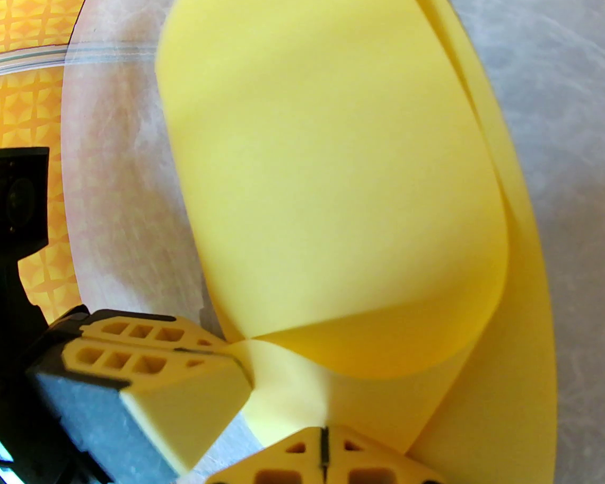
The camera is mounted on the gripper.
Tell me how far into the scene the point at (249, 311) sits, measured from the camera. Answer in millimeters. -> ~103 millimeters
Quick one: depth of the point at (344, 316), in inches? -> ~3.0 inches
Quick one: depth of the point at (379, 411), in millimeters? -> ~73 millimeters
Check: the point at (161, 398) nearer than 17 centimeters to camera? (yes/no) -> yes
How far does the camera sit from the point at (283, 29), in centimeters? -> ~7.3 centimeters
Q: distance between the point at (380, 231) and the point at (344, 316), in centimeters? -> ~2.2 centimeters
